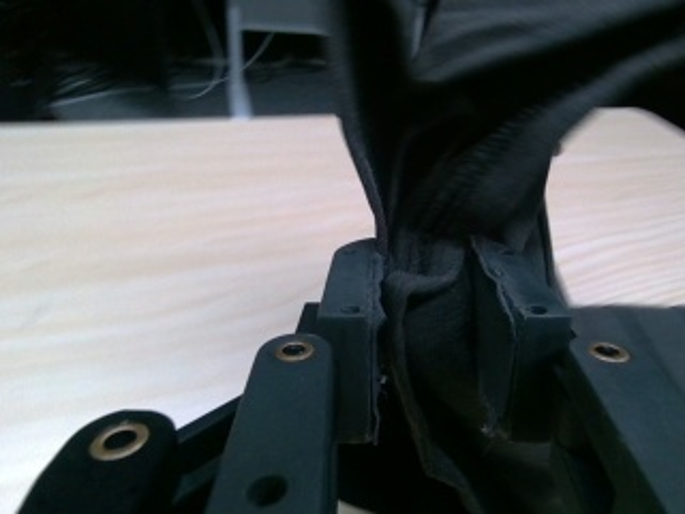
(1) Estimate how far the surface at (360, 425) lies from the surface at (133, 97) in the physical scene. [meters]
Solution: Approx. 2.166 m.
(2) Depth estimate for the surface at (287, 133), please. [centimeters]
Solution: Approx. 44.5 cm.
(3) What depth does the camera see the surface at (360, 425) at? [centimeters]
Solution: Approx. 8.1 cm.
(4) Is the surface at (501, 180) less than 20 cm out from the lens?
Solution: Yes.
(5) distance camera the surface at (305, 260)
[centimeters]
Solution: Approx. 31.5 cm.
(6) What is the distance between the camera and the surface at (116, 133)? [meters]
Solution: Approx. 0.412 m.
